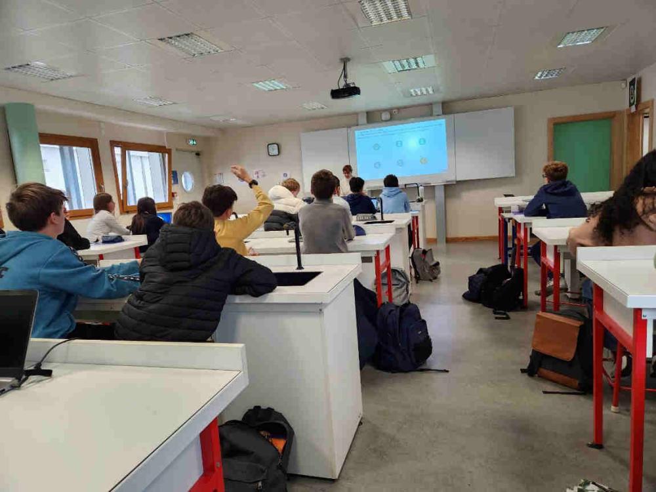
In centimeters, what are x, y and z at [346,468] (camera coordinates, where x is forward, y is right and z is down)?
(177, 8, 92)

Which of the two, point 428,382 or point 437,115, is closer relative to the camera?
point 428,382

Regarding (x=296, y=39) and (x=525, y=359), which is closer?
(x=525, y=359)

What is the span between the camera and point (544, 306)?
3.35 meters

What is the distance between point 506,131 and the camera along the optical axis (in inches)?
295

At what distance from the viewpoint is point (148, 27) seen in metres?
3.54

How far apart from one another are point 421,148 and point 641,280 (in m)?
7.01

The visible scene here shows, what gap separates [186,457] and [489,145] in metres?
7.74

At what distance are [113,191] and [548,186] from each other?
20.7 feet

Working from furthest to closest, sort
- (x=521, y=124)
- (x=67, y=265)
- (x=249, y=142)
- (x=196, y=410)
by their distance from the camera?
(x=249, y=142) > (x=521, y=124) > (x=67, y=265) > (x=196, y=410)

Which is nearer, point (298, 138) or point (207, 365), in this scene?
point (207, 365)

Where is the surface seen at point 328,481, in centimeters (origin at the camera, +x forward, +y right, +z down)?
(170, 0, 94)

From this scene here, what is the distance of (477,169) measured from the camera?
25.5 feet

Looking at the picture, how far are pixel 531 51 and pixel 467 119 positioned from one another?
2687mm

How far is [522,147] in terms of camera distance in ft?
25.0

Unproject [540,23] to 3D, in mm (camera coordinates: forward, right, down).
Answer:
(4062, 2025, -2125)

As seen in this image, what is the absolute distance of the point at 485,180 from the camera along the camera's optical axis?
7887mm

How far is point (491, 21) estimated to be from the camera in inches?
154

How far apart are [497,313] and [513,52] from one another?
3189 mm

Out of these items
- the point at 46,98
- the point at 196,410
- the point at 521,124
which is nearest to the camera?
the point at 196,410

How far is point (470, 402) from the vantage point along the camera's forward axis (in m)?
2.25

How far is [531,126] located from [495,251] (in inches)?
100

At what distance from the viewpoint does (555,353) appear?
92.0 inches
